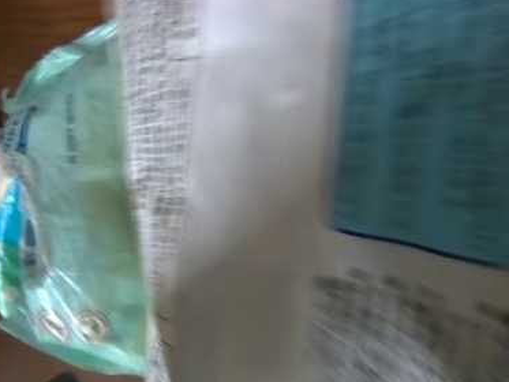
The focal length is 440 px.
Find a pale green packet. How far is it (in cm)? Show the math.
Pixel: (79, 315)
Edge pixels: (43, 59), (81, 366)
Apparent size = √((81 - 43)² + (366 - 59)²) = 309 px
Physical size ≈ 10.8 cm
Depth = focal length · physical size / apparent size = 440 · 10.8 / 309 = 15.4 cm
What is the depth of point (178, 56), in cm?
8.8
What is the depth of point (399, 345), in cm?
7.7
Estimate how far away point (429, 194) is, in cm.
7.0
